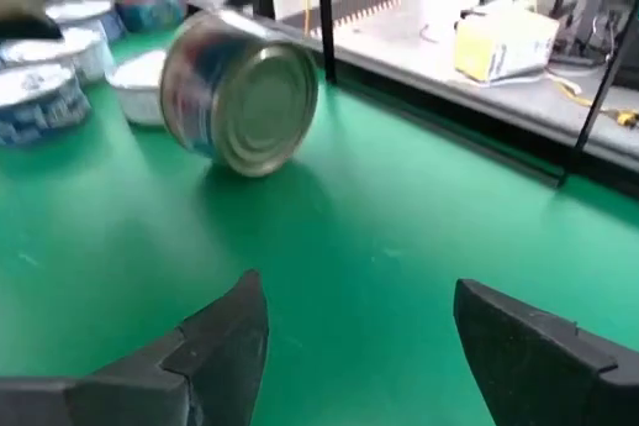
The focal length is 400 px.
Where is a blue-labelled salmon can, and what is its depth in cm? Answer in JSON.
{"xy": [238, 80], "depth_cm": 19.9}
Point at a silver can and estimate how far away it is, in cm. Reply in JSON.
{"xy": [133, 79], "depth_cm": 29.4}
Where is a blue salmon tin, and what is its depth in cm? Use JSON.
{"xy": [24, 103], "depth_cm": 28.0}
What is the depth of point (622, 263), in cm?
18.5
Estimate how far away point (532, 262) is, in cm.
18.9
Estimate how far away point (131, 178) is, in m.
0.260
